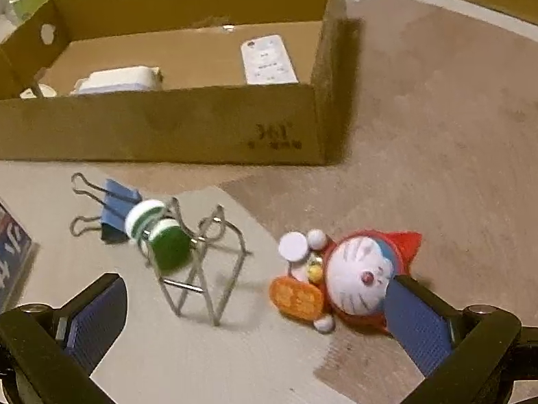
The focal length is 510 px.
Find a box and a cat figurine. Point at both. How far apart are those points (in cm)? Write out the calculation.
Box: at (187, 27), depth ≈ 53.8 cm
Cat figurine: at (358, 265), depth ≈ 23.5 cm
Offset across the image ≈ 22.9 cm
Depth offset = 53.8 − 23.5 = 30.3 cm
Straight-line distance = √(offset across the image² + depth offset²) = √(22.9² + 30.3²) = 38.0 cm
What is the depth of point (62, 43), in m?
0.567
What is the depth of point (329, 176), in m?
0.341
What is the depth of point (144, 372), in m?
0.252
